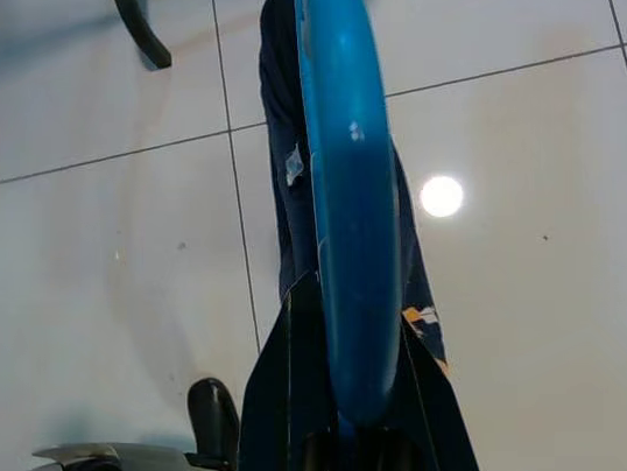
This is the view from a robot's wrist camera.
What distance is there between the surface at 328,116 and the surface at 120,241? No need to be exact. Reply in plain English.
I'd say 747 mm.
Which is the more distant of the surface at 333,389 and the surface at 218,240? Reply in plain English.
The farther one is the surface at 218,240.
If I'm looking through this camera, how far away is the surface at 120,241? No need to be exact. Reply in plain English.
Roughly 741 mm from the viewpoint.
